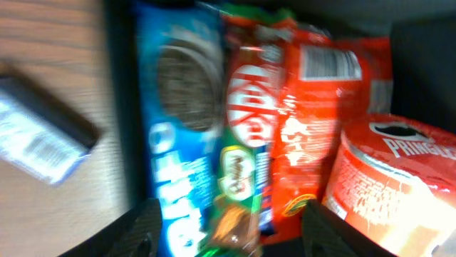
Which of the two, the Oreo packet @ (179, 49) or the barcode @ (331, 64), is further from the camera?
barcode
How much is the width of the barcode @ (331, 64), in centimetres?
1.9
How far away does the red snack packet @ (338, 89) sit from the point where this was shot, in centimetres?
14.3
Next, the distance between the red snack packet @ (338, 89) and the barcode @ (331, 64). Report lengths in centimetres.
1.6
